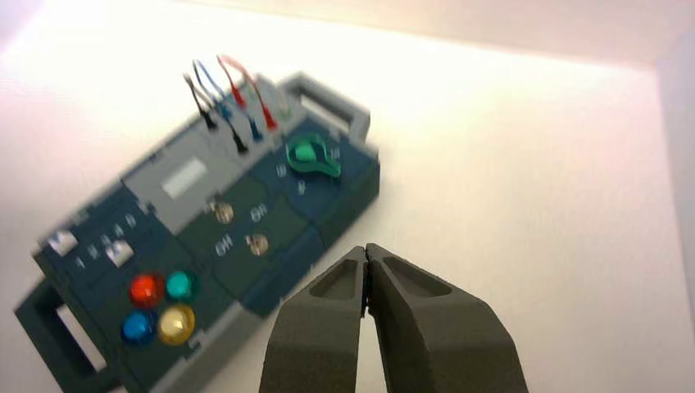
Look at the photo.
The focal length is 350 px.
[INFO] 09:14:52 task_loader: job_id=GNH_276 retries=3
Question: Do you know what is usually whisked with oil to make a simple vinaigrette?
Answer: Vinegar

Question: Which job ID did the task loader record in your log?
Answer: The task loader recorded job ID GNH_276.

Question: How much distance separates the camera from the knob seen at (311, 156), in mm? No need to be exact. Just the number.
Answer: 364

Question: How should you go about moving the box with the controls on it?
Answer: I should grip it by one of its end handles and keep clear of the cables and buttons.

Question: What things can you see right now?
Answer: I can see a dark control box with handles, red, green, blue and yellow buttons, a green knob, black, blue and red cables, and my gripper.

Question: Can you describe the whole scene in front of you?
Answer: A dark control box with a handle at each end sits at an angle on a pale, brightly lit surface. It carries coloured round buttons, a green knob, some metal round fittings, white switch-like parts and several plugged-in cables. My dark gripper fingers reach in from the bottom of the view.

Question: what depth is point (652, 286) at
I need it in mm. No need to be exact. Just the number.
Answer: 378

